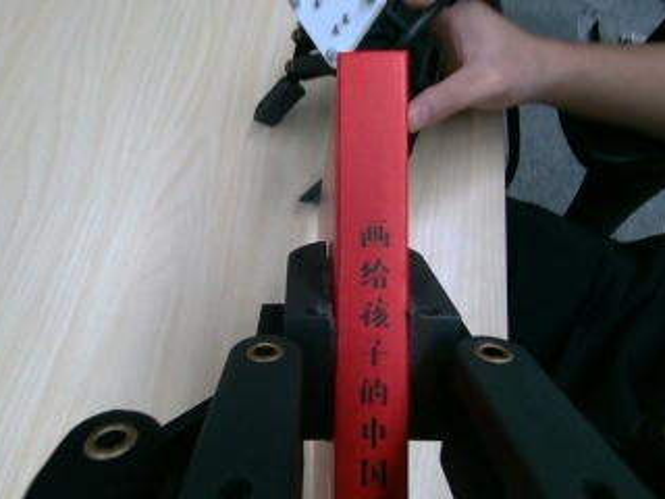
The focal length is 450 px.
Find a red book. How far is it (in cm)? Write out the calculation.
Pixel: (370, 254)
Endpoints: (335, 275), (406, 275)
Span in the image = 406 - 335 = 71 px
Physical span ≈ 1.2 cm
Depth = focal length * physical span / span in the image = 450 * 1.2 / 71 = 7.6 cm
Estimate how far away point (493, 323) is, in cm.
30.5
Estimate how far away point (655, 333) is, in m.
0.347
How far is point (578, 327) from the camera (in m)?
0.375
